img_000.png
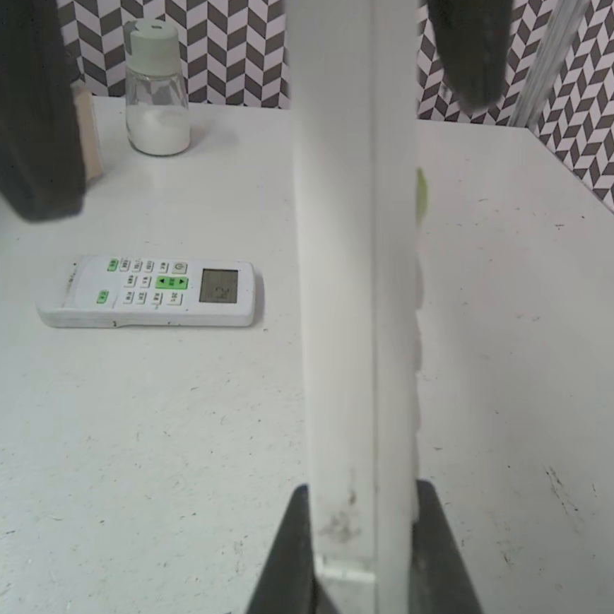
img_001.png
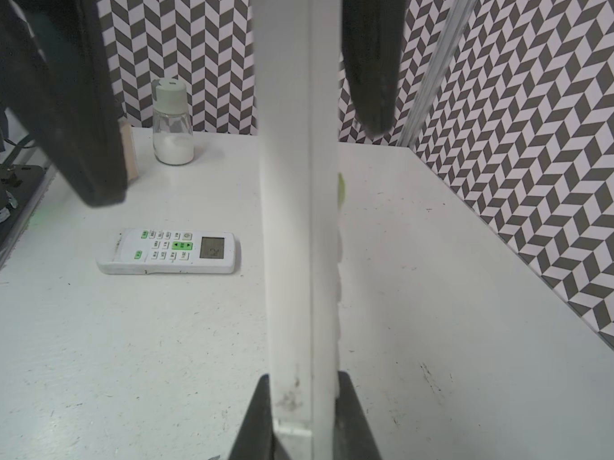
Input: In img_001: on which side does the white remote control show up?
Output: left
